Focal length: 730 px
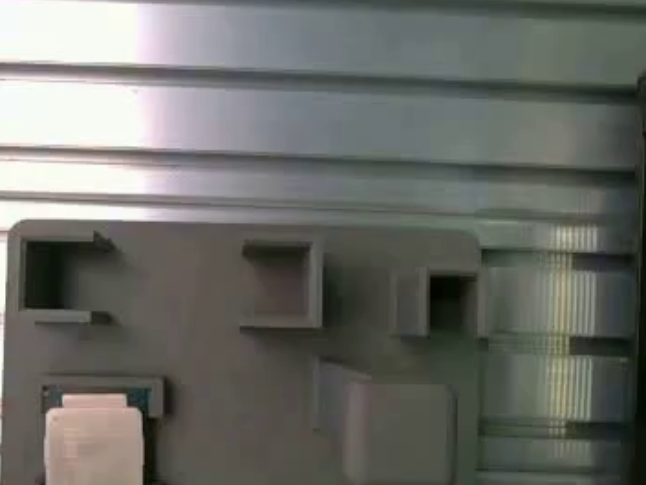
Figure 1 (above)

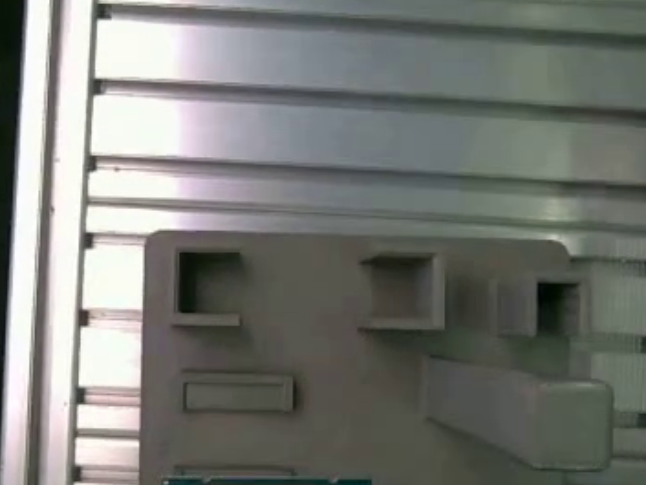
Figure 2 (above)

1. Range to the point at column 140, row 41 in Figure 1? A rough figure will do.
About 0.34 metres
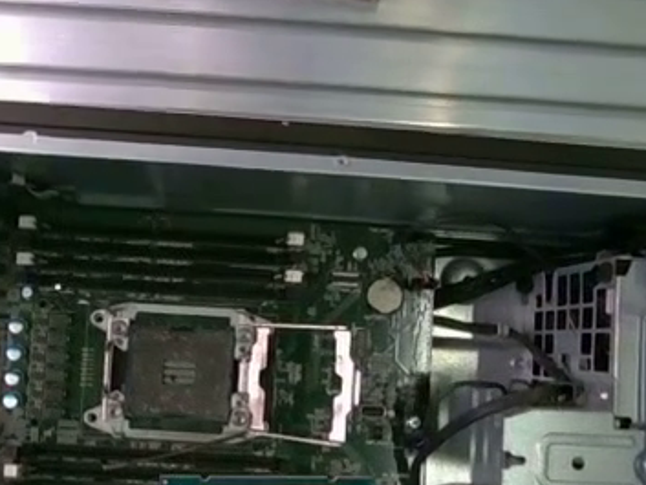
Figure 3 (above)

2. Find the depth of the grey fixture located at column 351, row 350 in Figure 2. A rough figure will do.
About 0.37 metres
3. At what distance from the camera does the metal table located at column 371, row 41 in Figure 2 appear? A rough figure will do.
About 0.40 metres
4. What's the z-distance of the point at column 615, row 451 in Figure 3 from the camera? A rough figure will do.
About 0.35 metres
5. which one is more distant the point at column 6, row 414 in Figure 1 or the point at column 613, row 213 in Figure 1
The point at column 613, row 213 in Figure 1
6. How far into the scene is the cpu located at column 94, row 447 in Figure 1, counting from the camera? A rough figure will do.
About 0.30 metres
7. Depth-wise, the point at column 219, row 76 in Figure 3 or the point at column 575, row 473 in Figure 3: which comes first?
The point at column 575, row 473 in Figure 3
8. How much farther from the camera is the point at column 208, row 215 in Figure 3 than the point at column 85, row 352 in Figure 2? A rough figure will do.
0.05 metres
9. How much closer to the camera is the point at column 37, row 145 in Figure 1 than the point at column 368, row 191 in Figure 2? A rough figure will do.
0.06 metres
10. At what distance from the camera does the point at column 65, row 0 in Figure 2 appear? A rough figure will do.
About 0.37 metres
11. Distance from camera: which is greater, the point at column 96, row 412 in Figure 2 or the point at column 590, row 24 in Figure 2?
The point at column 590, row 24 in Figure 2
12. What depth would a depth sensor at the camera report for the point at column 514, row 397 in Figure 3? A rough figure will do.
About 0.36 metres
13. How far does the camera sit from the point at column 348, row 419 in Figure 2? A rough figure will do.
About 0.37 metres
